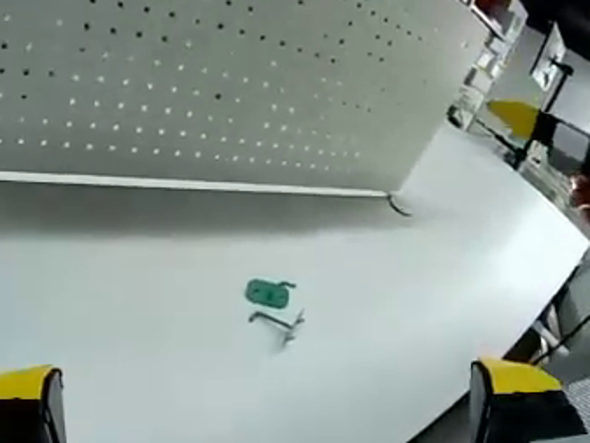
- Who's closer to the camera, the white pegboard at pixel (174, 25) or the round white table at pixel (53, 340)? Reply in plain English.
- Between the white pegboard at pixel (174, 25) and the round white table at pixel (53, 340), the one that comes first in depth is the round white table.
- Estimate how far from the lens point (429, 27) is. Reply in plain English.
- The depth of point (429, 27) is 45.4 cm.
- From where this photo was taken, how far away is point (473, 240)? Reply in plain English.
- The distance from the camera to point (473, 240) is 72.4 cm.
